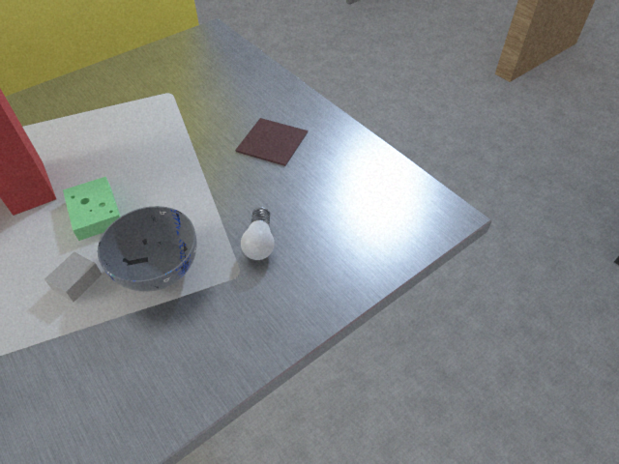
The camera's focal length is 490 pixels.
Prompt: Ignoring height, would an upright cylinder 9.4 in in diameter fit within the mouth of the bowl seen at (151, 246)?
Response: nope

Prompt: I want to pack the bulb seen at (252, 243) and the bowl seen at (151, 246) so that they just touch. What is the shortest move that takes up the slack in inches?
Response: 2.3

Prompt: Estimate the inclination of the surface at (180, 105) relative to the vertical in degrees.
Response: 87

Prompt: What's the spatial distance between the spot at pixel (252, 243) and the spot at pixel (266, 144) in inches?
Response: 9.4

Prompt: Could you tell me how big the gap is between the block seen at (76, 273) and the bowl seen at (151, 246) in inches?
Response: 0.7

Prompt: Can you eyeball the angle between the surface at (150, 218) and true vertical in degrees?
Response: 14

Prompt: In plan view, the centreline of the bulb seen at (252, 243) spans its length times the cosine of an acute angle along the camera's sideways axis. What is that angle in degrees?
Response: 88

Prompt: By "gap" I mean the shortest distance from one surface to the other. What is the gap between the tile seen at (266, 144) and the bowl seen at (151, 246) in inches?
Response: 7.5

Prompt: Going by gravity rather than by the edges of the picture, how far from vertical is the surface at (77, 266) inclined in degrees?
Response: 90

